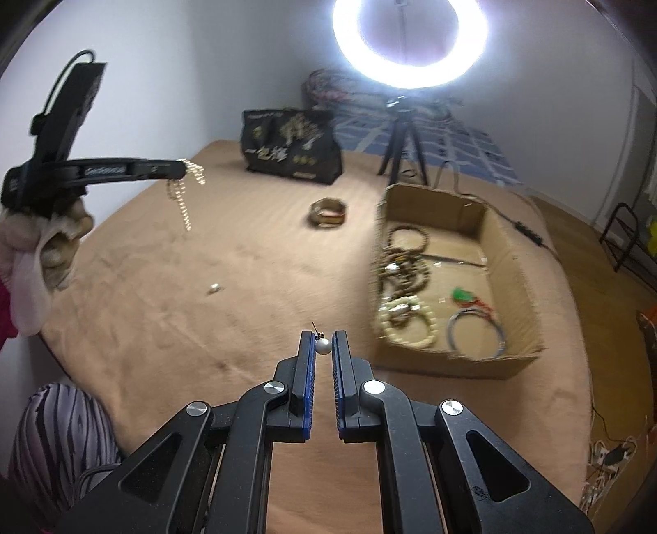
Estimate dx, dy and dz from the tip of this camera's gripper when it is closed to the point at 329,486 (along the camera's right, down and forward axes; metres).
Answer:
(0.004, 0.133, 0.018)

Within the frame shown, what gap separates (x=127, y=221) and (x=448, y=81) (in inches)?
26.47

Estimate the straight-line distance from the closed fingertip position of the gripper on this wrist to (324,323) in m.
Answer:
0.130

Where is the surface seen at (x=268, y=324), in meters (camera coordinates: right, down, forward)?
(-0.058, 0.054, 0.259)

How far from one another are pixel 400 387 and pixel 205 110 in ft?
2.823

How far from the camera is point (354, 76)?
895 millimetres

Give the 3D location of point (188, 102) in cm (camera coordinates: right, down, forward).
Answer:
(-39.8, -50.3, 54.0)

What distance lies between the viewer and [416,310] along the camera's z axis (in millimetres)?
251

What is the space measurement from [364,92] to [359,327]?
114.2 cm

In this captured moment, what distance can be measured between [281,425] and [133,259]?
0.418 m

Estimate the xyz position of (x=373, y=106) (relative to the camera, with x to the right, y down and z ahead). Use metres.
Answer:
(0.232, -0.781, 0.984)

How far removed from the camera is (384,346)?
0.178 meters

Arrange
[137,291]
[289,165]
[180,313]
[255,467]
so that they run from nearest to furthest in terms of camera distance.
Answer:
[255,467] → [180,313] → [137,291] → [289,165]

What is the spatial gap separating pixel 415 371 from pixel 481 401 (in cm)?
8.1

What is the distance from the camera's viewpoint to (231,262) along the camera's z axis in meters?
0.325

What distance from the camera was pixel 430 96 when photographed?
0.841 meters

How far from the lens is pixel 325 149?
43.3cm

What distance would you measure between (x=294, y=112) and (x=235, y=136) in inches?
19.33

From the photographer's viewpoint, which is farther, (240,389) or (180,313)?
(180,313)

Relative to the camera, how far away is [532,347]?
0.166 metres

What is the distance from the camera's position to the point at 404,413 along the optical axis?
64mm

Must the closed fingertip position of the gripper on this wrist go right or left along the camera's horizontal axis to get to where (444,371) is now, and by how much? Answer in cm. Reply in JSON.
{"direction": "right", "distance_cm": 10.5}

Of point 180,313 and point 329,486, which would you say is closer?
point 329,486

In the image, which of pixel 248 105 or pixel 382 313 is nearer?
pixel 382 313

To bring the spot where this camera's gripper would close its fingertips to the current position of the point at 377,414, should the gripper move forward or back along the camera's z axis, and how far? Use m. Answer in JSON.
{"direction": "back", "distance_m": 0.059}

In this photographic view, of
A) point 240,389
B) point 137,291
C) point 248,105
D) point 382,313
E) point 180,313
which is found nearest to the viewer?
point 240,389

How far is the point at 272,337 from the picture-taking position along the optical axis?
0.248 m
